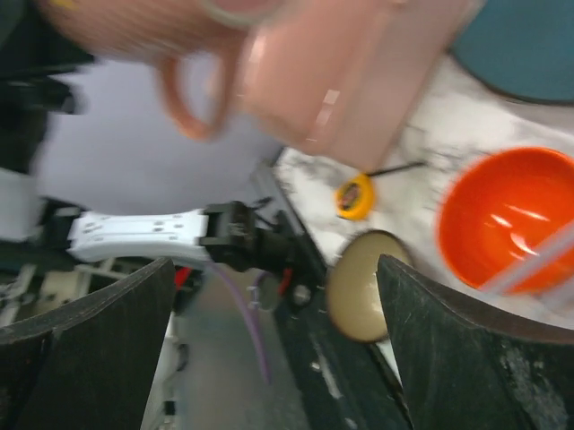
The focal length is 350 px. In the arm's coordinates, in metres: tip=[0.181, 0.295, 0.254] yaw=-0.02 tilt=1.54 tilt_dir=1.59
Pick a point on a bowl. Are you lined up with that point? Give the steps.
Bowl: pixel (511, 201)
Where the gripper would land if it went straight down: (531, 353)
Error right in the picture ≈ 0.043 m (measured in the arm's xy plane; from this camera angle, the point appears left of the landing spot)
Error up in the picture ≈ 0.105 m
Picture right, in the arm's axes = (cos(yaw), sin(yaw)) = (cos(-0.02), sin(-0.02)) = (1.000, -0.020)
Picture up, in the arm's axes = (-sin(yaw), cos(yaw)) = (0.020, 1.000)
Move = error right · picture right + error up · picture up = 0.043 · (1.000, -0.020) + 0.105 · (0.020, 1.000) = (0.045, 0.104) m
Target = tip + move = (0.181, 0.295) + (0.045, 0.104) = (0.226, 0.399) m
Distance to move = √(0.045² + 0.104²) = 0.113 m
Lined up (within 0.02 m)? 0.113 ≥ 0.02, so no
